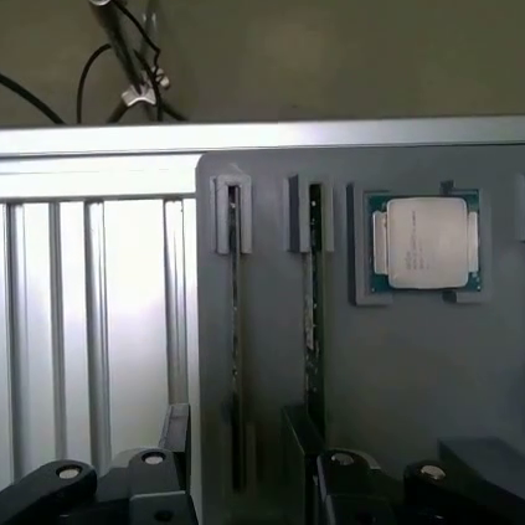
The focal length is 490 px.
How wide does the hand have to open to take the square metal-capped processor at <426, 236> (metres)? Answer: 0.050
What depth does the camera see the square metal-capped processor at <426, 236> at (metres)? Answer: 0.223
